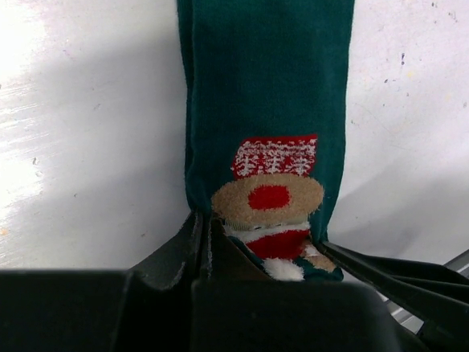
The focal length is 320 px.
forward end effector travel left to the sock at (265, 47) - 0.047 m
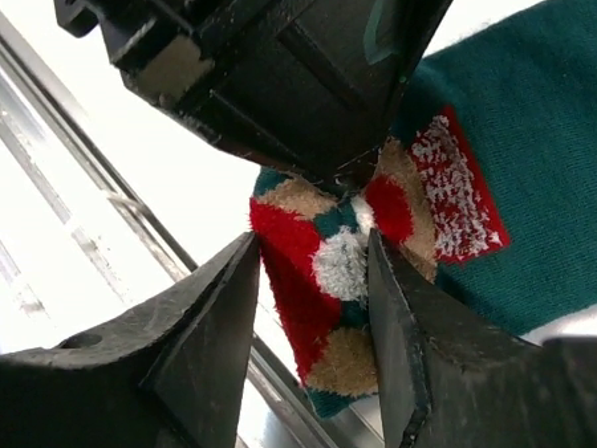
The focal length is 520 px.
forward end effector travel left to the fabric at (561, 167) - 0.009 m
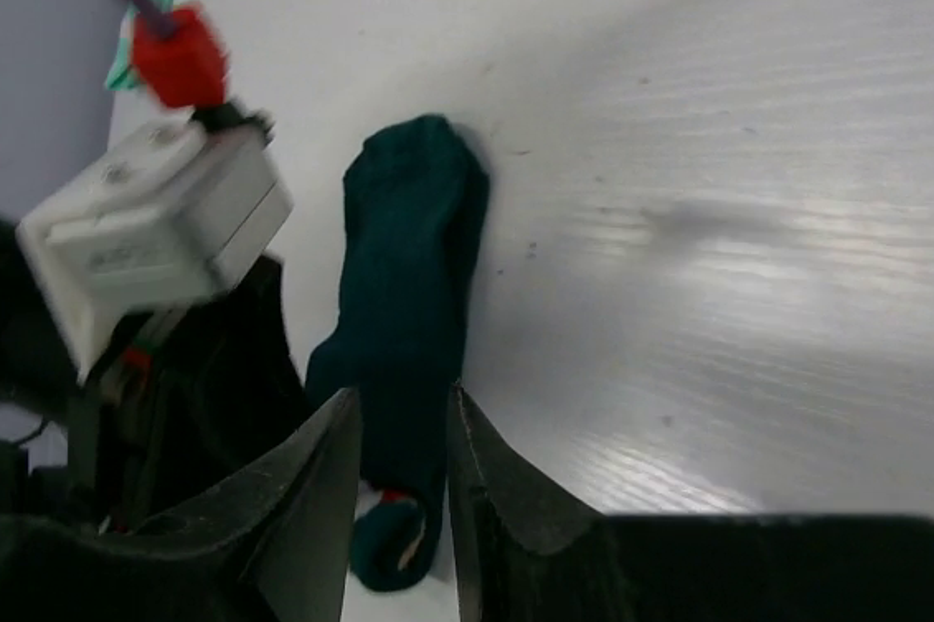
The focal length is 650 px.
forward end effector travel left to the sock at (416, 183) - 0.128 m
